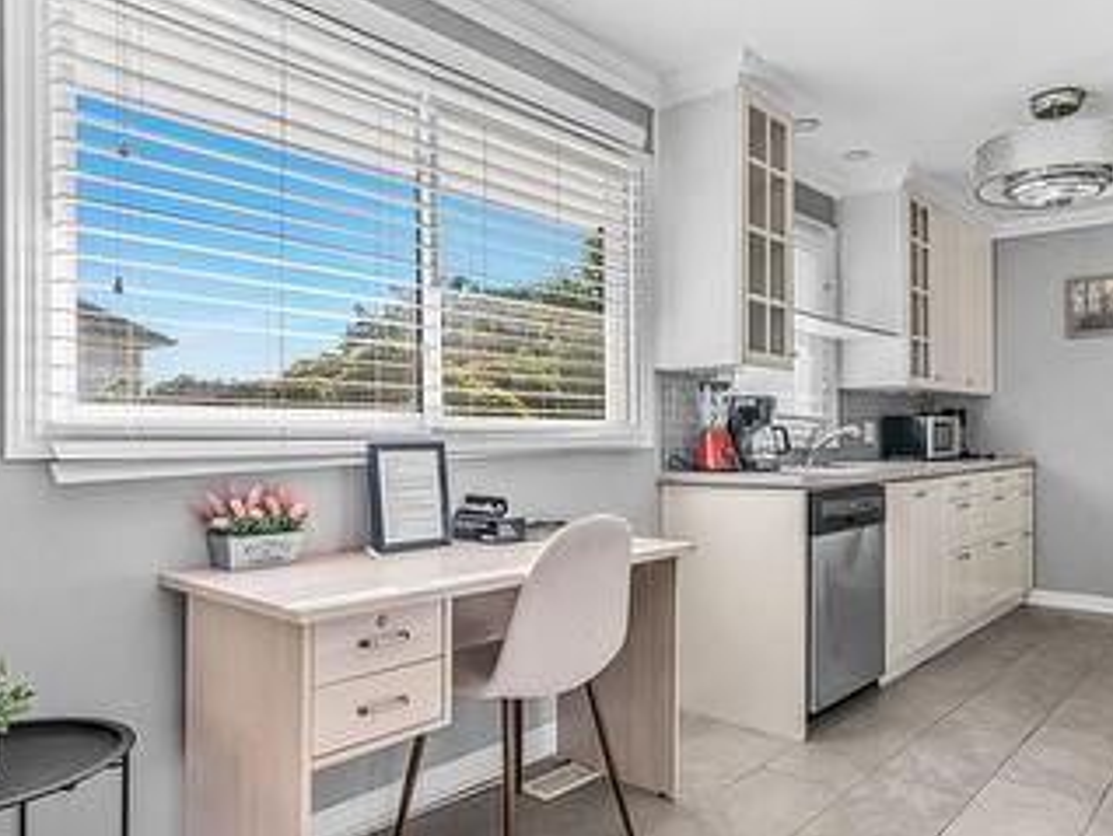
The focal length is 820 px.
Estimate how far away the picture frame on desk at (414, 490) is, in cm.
221.7
